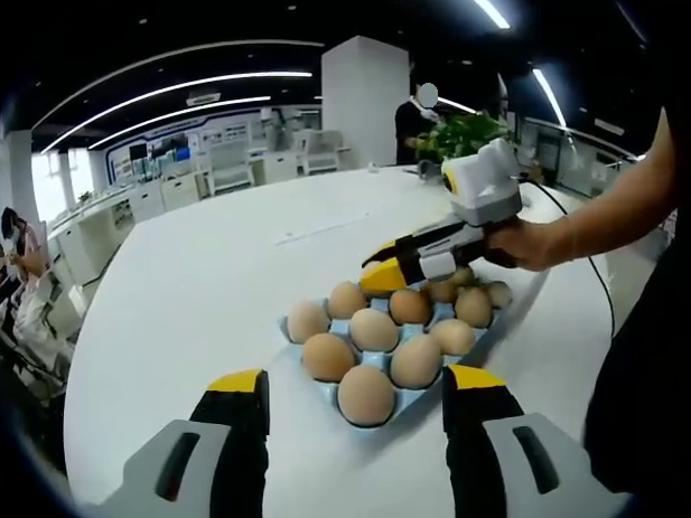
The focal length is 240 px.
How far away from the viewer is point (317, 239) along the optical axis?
466mm

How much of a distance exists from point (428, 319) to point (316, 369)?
0.395 ft

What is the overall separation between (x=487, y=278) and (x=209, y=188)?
2506 millimetres

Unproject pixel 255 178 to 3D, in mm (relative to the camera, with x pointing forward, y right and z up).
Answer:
(2491, -1033, 924)

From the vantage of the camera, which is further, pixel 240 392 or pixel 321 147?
pixel 321 147

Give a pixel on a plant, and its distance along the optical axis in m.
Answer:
[456,133], 0.709 m

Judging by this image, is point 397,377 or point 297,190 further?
point 297,190

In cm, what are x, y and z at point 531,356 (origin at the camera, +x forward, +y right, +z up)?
(19.5, 21.4, -11.3)

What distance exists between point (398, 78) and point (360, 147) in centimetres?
134.2

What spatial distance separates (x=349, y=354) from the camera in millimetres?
184

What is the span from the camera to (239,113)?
5.291 m

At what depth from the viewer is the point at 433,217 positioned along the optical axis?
0.566 m

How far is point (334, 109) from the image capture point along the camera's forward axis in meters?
3.212

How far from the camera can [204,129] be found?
531.3 cm

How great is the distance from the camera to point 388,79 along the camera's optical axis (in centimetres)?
267.2

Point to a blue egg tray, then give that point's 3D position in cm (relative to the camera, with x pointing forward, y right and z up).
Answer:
(395, 410), at (14.7, 3.6, -11.1)

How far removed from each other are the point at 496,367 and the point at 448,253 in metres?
0.136

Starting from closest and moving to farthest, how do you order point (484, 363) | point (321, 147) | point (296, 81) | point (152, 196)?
point (484, 363) → point (152, 196) → point (321, 147) → point (296, 81)

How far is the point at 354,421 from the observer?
0.459 feet

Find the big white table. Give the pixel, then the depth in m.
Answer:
[198, 290], 0.326 m
